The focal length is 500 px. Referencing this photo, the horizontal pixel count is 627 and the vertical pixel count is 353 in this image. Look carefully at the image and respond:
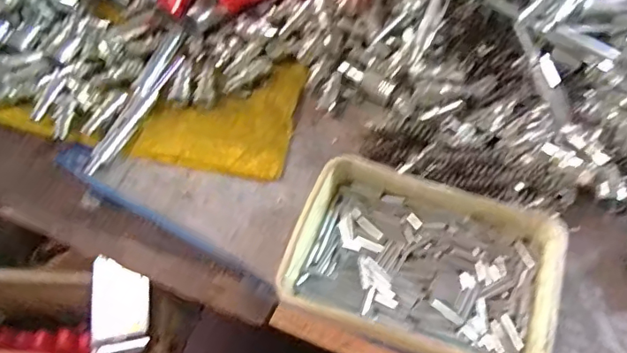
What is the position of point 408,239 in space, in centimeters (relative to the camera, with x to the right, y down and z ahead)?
(8.1, 5.4, 42.5)

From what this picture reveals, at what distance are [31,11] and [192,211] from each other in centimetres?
31.6

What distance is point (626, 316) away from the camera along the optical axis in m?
0.39

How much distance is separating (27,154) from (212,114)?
0.582 feet

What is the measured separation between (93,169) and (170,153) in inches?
2.79

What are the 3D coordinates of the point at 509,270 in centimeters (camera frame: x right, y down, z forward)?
(16.2, 7.7, 40.7)

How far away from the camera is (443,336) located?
0.38 meters

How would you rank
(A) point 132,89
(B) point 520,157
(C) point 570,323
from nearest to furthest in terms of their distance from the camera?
1. (C) point 570,323
2. (B) point 520,157
3. (A) point 132,89

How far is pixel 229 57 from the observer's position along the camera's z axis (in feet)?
1.78

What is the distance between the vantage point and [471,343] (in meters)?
0.37

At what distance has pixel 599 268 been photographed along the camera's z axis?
0.41m

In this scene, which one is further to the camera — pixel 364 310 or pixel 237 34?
pixel 237 34

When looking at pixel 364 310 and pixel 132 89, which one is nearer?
pixel 364 310

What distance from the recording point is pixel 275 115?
511 mm

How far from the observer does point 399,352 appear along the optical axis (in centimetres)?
37.9

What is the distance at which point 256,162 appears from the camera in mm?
482

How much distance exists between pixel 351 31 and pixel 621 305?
14.03 inches

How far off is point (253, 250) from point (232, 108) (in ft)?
0.53

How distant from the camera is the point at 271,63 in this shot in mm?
542

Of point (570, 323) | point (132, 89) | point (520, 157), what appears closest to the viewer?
point (570, 323)

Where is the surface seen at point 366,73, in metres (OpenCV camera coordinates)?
(0.055, -0.106, 0.524)

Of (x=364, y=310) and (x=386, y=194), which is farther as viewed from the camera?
(x=386, y=194)

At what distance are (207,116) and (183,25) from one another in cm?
11.1
